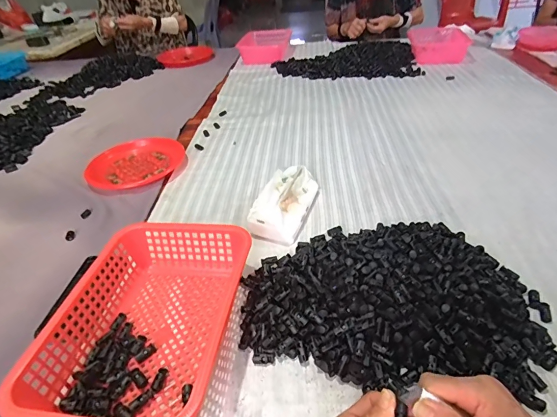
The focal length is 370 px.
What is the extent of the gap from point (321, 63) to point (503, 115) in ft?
2.05

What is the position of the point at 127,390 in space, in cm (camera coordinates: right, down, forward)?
(-18.3, 22.2, 46.1)

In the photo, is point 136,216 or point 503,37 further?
point 503,37

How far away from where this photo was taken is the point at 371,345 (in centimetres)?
45.7

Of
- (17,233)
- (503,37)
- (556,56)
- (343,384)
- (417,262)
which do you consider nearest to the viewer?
(343,384)

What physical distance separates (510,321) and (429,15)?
2.55 m

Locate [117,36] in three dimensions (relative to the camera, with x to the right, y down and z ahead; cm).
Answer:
(-72.8, -77.6, 168.9)

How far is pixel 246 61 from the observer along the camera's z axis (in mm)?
1448

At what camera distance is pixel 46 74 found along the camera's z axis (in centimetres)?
153.3

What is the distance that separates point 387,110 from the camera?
1031 mm

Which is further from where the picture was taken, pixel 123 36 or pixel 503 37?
pixel 123 36

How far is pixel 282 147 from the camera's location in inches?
35.89

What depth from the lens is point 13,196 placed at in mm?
826

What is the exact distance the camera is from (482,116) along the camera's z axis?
956mm

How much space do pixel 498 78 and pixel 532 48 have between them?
1.320ft

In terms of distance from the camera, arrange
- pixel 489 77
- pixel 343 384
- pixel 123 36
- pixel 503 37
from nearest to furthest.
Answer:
pixel 343 384 < pixel 489 77 < pixel 503 37 < pixel 123 36

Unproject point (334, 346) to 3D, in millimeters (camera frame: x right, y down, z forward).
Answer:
(69, 170, 460)

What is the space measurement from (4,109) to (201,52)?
2.531 ft

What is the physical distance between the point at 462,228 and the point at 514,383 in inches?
10.46

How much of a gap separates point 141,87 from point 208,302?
3.414 feet

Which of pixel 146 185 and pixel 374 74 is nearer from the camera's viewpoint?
pixel 146 185

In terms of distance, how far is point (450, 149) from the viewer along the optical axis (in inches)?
32.52

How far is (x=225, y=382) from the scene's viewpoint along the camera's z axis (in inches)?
18.11
